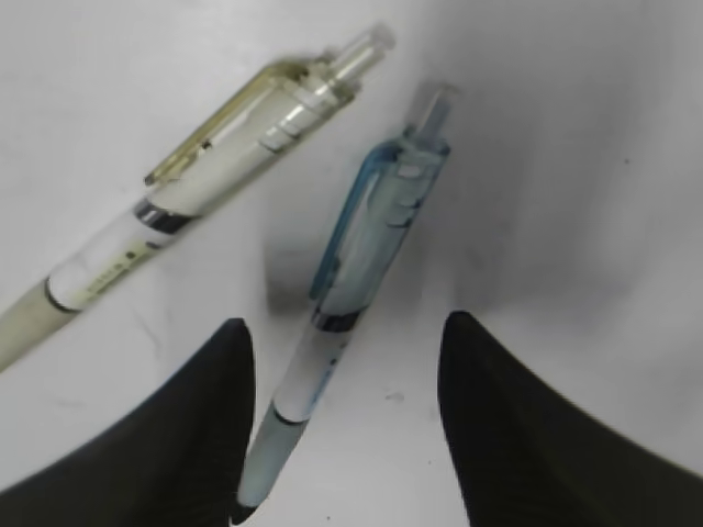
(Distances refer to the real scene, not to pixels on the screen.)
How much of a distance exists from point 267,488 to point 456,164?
11.0 cm

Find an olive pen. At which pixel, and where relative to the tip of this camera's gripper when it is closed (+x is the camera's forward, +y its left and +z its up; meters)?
[210, 165], offset (-0.009, 0.028, 0.042)

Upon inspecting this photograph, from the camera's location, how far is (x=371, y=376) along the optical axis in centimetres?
14.6

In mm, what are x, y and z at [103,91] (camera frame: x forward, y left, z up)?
(108, 49, 30)

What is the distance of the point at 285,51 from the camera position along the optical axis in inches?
4.11

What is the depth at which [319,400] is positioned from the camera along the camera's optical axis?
0.151m

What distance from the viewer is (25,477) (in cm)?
16.6

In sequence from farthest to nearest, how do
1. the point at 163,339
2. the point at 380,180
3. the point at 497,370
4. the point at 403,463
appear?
the point at 403,463, the point at 163,339, the point at 380,180, the point at 497,370

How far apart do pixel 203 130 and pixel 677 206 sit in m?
0.104

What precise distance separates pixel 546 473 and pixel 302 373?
81 mm

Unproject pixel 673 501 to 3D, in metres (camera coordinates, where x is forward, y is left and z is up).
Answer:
(0.058, -0.034, -0.028)

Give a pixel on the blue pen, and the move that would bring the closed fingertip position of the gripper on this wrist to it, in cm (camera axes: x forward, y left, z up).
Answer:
[363, 265], offset (0.2, -0.3, 2.0)

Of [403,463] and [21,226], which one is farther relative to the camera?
[403,463]

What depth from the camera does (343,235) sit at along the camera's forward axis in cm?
12.0

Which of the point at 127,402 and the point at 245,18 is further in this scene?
the point at 127,402

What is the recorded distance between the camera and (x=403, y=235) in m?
0.119

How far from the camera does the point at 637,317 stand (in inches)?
5.38

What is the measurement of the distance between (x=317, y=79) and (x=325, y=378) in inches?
2.89

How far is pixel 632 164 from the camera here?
0.117 m
